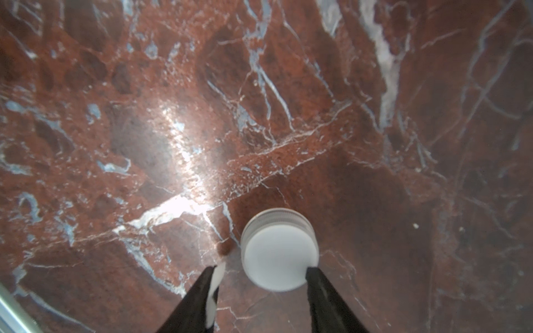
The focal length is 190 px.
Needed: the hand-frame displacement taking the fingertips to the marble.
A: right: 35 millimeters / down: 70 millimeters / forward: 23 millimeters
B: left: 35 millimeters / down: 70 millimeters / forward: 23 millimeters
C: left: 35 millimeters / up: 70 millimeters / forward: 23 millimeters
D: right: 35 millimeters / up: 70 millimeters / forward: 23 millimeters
C
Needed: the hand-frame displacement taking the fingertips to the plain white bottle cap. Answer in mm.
right: 8 millimeters / up: 20 millimeters / forward: 3 millimeters
